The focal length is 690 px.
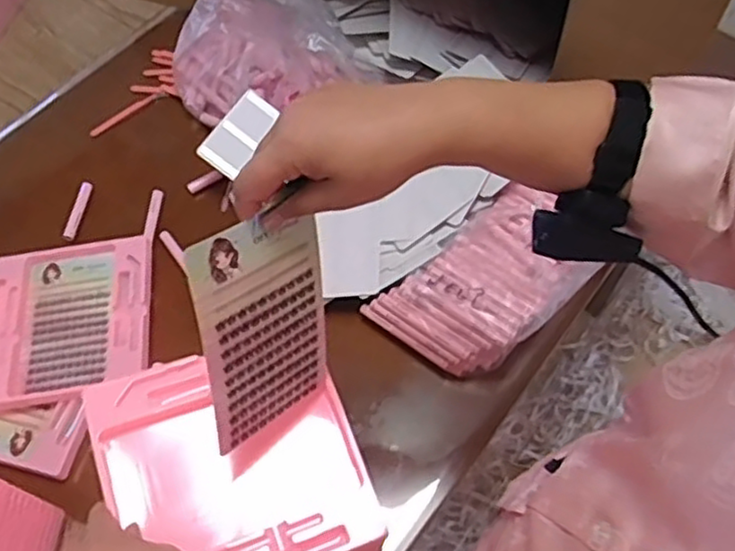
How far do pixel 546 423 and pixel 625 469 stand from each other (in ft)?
4.18

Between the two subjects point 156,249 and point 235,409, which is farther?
point 156,249

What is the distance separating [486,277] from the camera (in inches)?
30.90

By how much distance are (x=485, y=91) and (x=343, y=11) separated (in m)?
0.65

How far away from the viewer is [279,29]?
0.92m

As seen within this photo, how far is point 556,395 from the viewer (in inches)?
64.67

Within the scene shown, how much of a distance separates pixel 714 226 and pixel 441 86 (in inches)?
7.57

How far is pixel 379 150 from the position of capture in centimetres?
41.1

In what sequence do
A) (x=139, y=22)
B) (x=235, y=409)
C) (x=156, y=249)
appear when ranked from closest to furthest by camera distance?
(x=235, y=409)
(x=156, y=249)
(x=139, y=22)

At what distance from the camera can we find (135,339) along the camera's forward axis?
789 millimetres

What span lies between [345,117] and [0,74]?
2.33 meters

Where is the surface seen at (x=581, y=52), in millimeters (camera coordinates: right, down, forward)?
(244, -255, 790)

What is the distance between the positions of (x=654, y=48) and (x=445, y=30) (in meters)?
0.32

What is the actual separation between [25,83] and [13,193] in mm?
1587

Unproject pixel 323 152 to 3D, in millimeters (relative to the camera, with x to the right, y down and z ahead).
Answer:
(-26, -73, 411)

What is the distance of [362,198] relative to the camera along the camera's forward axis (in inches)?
17.15

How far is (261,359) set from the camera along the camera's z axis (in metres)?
0.50

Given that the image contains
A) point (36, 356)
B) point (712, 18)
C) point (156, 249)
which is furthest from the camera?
point (156, 249)

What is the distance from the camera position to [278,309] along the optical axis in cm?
49.6

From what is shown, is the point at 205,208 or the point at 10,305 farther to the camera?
the point at 205,208

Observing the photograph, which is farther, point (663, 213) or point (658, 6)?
point (658, 6)

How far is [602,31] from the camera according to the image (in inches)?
29.81

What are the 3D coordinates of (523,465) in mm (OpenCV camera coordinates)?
(358, 435, 1586)
